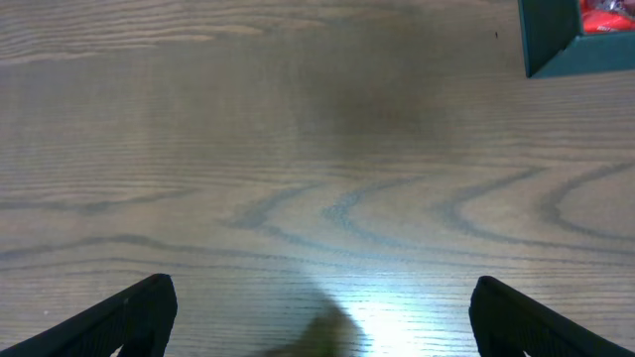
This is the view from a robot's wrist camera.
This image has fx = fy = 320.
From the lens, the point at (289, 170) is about 35 centimeters away.
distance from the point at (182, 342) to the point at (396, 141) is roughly 32 centimeters
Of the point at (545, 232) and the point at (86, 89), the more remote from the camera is the point at (86, 89).
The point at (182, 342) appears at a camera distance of 35 centimeters.
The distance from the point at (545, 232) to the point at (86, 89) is 54 centimeters.
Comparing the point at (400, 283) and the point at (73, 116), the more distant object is the point at (73, 116).
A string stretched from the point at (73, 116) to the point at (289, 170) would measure 29 centimeters.
